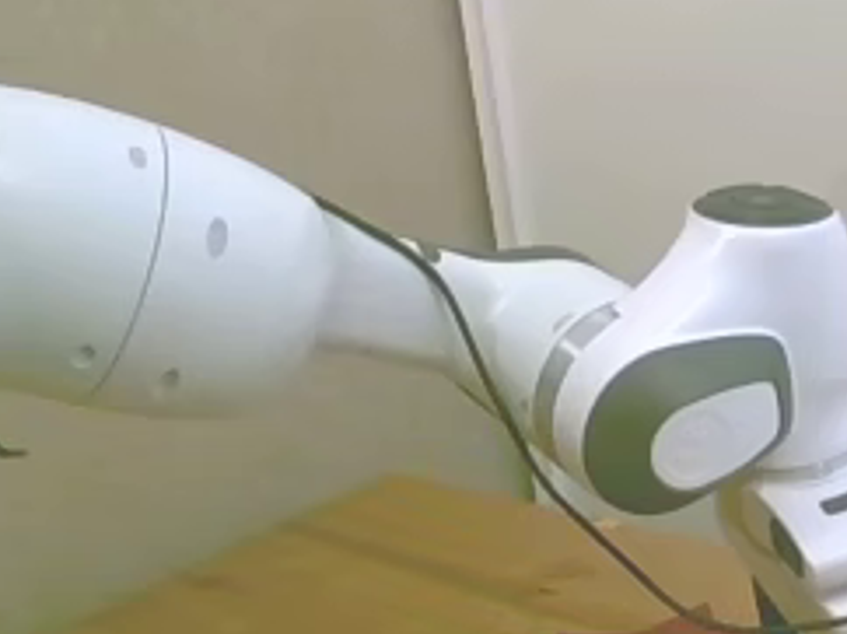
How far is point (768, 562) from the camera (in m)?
0.77
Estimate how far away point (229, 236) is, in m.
0.48
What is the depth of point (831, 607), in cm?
66.2
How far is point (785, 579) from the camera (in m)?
0.75
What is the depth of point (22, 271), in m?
0.44
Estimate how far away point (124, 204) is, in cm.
46.0
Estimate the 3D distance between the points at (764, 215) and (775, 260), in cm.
2.2
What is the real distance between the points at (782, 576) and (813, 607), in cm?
4.1
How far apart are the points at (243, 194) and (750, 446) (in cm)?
26.3
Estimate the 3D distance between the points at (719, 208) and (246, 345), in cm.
24.8
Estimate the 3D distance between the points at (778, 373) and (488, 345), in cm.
14.9
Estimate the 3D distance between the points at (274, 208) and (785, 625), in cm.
45.7
